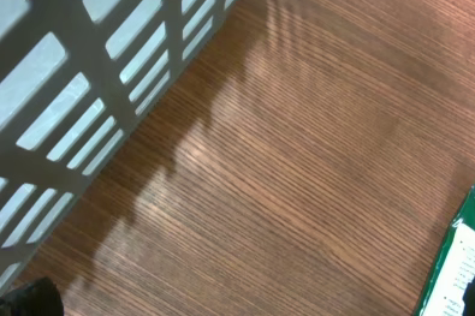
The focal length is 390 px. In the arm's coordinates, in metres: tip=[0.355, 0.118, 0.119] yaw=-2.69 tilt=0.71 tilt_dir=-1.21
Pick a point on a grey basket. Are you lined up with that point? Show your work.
Grey basket: at (30, 5)
Going straight down, the gripper lands at: (245, 276)
Error right in the picture ~ -0.053 m
Error up in the picture ~ 0.061 m
Picture right, in the arm's axes = (cos(yaw), sin(yaw)) = (cos(-2.69), sin(-2.69)) = (-0.900, -0.436)
Picture up, in the arm's axes = (-sin(yaw), cos(yaw)) = (0.436, -0.900)
Move = error right * picture right + error up * picture up = -0.053 * (-0.900, -0.436) + 0.061 * (0.436, -0.900) = (0.074, -0.032) m
Target = tip + move = (0.355, 0.118) + (0.074, -0.032) = (0.429, 0.086) m
Distance to move = sqrt(0.074**2 + (-0.032)**2) = 0.081 m
Lined up (within 0.02 m)? 0.081 >= 0.02, so no
